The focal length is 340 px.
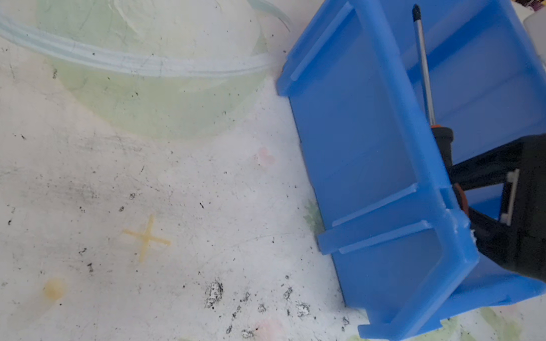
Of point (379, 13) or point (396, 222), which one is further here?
point (379, 13)

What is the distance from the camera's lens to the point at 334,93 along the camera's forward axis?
272 millimetres

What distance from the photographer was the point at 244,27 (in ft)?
1.120

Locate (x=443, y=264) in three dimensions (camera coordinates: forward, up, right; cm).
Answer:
(18.9, -4.7, 8.7)

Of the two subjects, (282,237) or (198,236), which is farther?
(282,237)

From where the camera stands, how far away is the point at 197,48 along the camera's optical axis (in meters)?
0.306

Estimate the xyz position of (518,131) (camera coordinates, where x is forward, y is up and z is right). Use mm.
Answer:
(298, 26, 185)

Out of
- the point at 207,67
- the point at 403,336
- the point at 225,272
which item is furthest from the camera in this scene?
the point at 207,67

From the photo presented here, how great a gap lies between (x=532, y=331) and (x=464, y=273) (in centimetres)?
24.1

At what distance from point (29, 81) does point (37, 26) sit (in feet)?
0.158

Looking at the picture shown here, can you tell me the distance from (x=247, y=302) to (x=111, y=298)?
0.094 m

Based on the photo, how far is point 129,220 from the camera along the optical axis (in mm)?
220

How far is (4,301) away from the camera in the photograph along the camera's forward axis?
0.555 feet

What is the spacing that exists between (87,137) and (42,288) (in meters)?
0.102

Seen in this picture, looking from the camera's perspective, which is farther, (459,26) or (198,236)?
(459,26)

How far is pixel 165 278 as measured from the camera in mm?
216

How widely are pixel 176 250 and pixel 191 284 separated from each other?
0.080ft

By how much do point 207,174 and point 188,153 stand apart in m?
0.021

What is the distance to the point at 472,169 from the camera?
0.237 m

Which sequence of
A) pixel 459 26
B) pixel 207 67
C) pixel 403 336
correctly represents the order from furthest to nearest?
pixel 459 26 → pixel 207 67 → pixel 403 336

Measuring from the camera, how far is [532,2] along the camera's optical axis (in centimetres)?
63.2

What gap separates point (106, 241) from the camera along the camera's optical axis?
208mm

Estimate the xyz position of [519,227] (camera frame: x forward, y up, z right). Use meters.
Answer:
(0.201, -0.030, 0.128)
